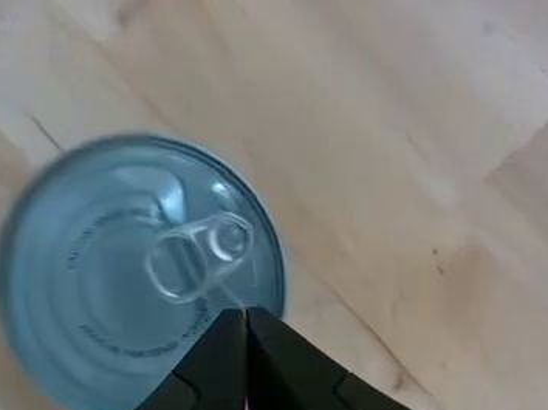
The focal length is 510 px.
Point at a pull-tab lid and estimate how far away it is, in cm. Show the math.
Pixel: (140, 245)
Opposite edges: (9, 340), (247, 186)
Size in the image = √((247 - 9)² + (340 - 186)²) = 283 px
Physical size ≈ 8.3 cm
Distance from the camera = focal length × physical size / size in the image = 510 × 8.3 / 283 = 15.0 cm
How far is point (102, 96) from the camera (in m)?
0.17
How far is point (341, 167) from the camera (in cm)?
16.6
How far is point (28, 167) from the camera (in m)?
0.18
